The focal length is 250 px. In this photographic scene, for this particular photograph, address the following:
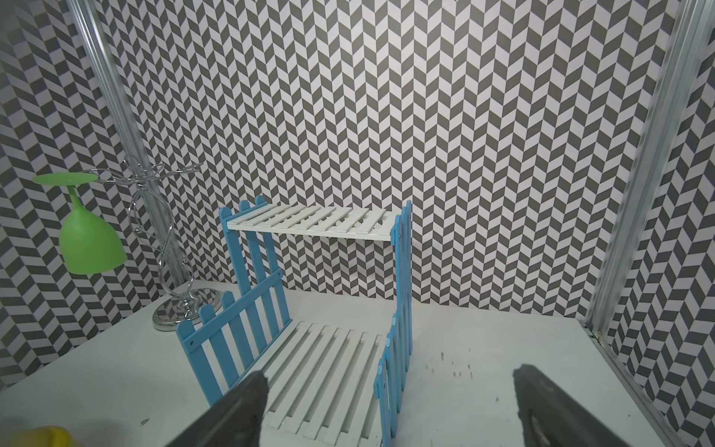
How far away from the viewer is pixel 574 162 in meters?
0.484

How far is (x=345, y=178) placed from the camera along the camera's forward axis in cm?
58.7

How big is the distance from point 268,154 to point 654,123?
0.757m

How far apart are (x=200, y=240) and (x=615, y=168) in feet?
3.359

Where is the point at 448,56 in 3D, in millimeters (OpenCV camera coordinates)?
(141, -306, 465)

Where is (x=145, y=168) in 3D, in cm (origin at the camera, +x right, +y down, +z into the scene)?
(-63.5, -16.7, 69.6)

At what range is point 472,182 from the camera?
53.4 cm

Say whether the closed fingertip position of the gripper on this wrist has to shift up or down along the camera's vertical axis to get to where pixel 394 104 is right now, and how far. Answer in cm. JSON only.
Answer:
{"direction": "up", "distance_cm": 29.6}

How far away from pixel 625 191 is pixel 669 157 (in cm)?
7.7

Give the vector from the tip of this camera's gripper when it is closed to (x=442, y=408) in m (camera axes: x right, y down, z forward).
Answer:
(0.106, 0.214, 0.310)

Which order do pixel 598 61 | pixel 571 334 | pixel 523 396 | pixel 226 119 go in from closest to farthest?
pixel 523 396 → pixel 598 61 → pixel 571 334 → pixel 226 119

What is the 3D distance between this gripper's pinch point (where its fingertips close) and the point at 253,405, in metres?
0.047

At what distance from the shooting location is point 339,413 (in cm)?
38.2

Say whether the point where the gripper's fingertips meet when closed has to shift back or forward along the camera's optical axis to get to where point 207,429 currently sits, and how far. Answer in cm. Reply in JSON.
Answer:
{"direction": "back", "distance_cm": 3.0}

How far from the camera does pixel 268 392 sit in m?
0.095

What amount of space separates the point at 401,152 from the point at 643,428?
588 mm

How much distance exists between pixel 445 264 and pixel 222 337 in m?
0.478

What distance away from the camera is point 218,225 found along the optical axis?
0.711 m

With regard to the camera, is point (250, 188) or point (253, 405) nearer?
point (253, 405)

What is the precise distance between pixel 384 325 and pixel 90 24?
0.931m

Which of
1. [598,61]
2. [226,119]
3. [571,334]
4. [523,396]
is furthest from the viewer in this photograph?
[226,119]

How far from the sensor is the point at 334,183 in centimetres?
59.6

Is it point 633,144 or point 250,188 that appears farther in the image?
point 250,188

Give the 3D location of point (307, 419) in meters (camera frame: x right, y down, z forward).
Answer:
(-0.102, 0.267, 0.383)

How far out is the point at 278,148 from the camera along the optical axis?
596 millimetres

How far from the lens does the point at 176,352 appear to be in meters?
0.511

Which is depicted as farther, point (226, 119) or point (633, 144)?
point (226, 119)
